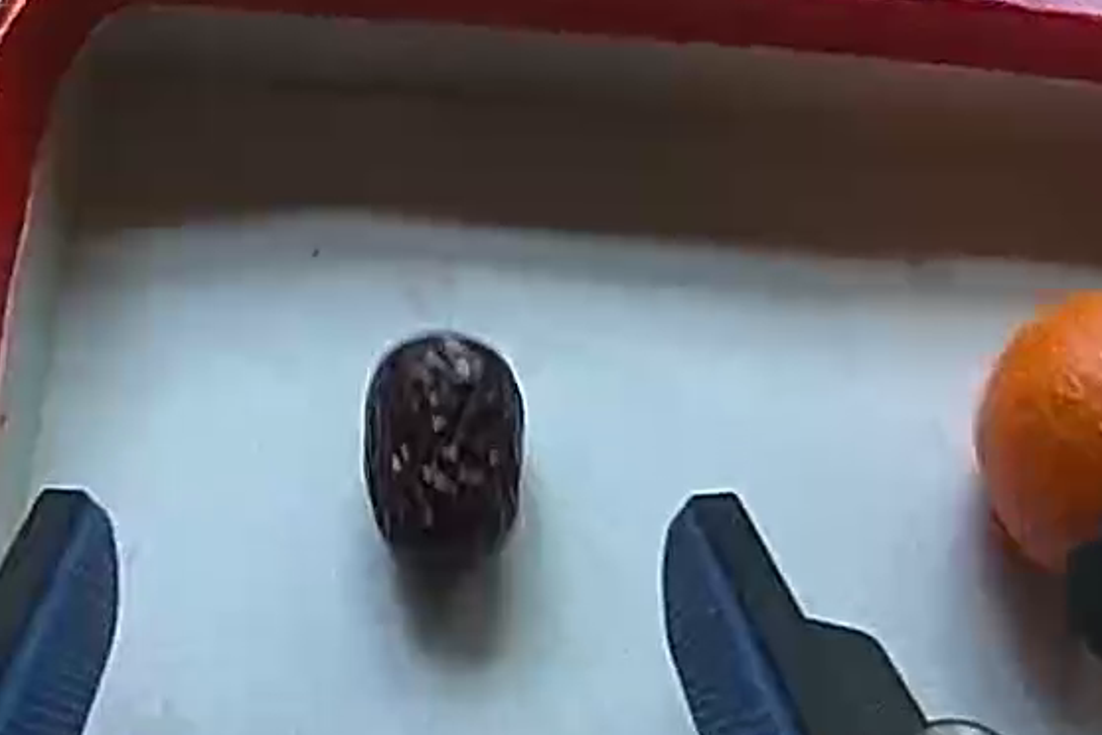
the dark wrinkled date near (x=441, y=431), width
18 millimetres
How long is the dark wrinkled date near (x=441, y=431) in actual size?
25 millimetres
